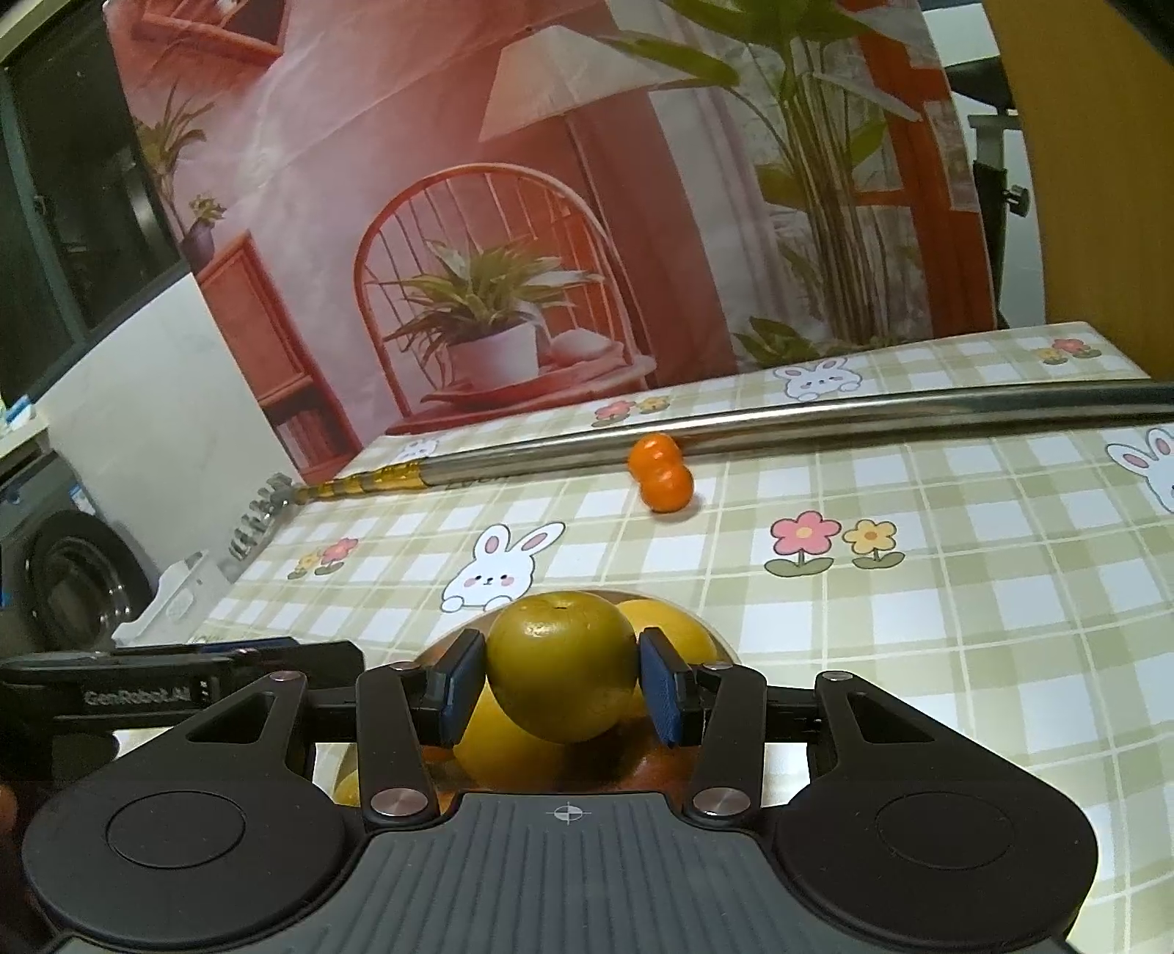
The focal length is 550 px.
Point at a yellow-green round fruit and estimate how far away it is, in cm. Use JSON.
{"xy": [560, 654], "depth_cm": 13.2}
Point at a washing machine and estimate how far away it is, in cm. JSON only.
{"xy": [100, 591], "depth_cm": 113.6}
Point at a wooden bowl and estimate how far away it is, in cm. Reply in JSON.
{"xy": [621, 759], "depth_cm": 14.9}
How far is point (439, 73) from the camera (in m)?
0.54
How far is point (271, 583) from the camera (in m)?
0.50
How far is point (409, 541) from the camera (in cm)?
46.5
